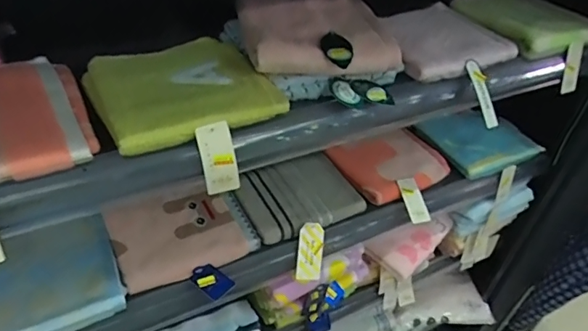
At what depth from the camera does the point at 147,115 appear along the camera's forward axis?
1.509ft

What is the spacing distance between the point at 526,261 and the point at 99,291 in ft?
3.567

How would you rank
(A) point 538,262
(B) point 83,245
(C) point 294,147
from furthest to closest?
(A) point 538,262
(B) point 83,245
(C) point 294,147

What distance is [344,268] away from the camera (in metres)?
0.790

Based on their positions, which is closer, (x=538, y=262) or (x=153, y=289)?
(x=153, y=289)

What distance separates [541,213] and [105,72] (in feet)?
3.281

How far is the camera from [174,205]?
0.706 metres

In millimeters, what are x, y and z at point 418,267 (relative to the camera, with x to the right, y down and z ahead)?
(247, 202, 900)

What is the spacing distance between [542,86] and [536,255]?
65.6cm

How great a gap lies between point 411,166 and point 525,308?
0.683 m

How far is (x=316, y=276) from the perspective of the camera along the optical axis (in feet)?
2.310

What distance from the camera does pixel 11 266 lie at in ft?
2.008

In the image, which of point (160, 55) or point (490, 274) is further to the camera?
point (490, 274)

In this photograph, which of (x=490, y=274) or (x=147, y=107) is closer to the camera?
(x=147, y=107)

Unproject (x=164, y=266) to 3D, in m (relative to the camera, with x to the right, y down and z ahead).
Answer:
(-0.180, 0.140, 0.631)

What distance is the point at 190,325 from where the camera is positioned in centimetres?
73.8

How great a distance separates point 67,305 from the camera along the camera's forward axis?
0.562 m

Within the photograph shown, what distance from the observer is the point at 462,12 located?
705 mm

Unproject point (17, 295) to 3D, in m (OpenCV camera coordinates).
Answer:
(-0.354, 0.165, 0.580)

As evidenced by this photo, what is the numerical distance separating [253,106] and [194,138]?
7.6 centimetres

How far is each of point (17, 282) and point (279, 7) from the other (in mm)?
494

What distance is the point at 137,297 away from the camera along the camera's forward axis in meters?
0.600

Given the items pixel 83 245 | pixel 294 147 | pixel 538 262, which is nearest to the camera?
pixel 294 147
